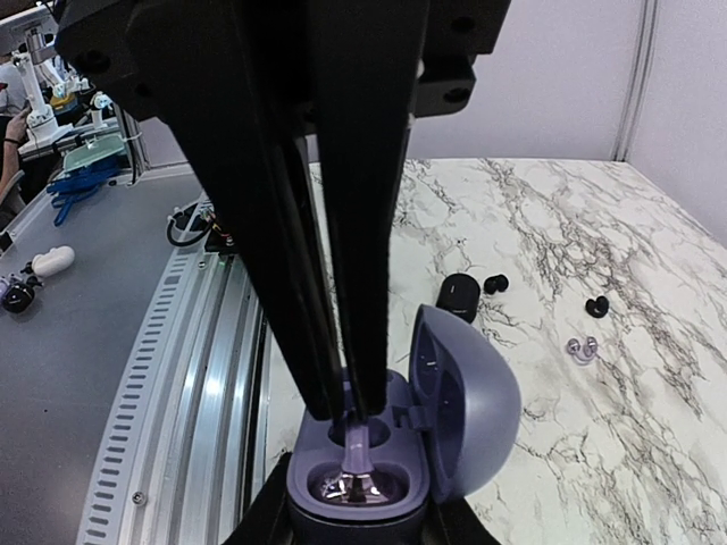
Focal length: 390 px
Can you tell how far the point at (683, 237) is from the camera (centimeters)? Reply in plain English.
The camera sees the point at (683, 237) at a depth of 46.7 centimeters.
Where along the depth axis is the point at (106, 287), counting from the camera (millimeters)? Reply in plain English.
The point at (106, 287) has a depth from the camera of 414 millimeters.
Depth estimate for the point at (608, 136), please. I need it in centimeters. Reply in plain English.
The z-distance from the camera to the point at (608, 136) is 72.1 centimeters.
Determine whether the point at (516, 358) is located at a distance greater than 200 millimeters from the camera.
yes
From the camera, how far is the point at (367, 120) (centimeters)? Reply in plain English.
The estimated depth of the point at (367, 120) from the camera is 5.2 centimeters.
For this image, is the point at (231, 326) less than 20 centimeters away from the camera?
no
